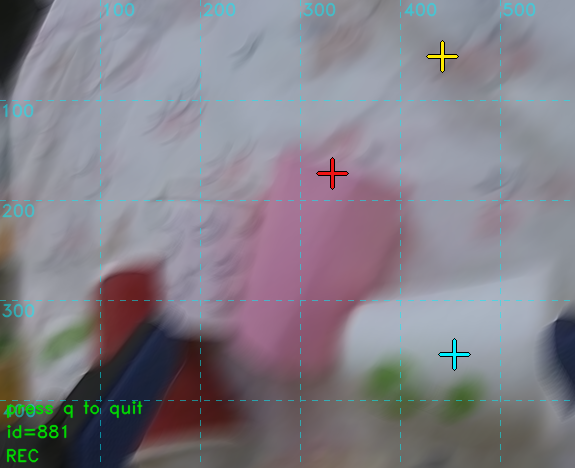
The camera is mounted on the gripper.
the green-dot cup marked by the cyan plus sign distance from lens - 13 cm.
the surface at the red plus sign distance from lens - 18 cm.
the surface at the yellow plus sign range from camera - 21 cm.
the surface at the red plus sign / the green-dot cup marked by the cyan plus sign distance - 9 cm.
